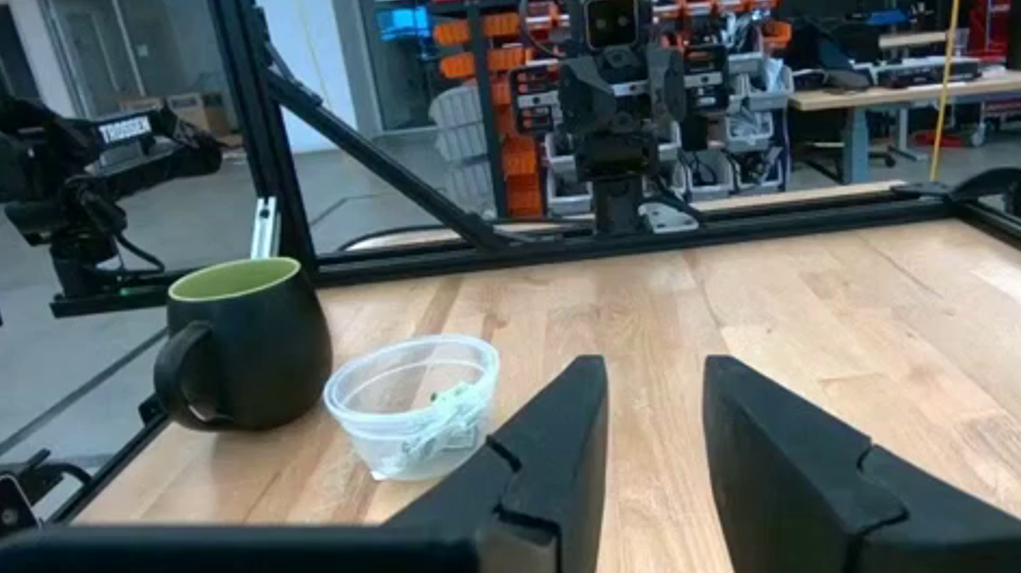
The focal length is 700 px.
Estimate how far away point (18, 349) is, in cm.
300.1
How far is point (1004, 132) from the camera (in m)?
4.49
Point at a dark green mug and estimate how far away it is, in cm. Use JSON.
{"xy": [241, 370], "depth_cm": 44.6}
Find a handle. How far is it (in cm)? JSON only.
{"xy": [187, 366], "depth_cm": 42.1}
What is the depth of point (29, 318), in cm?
334.5
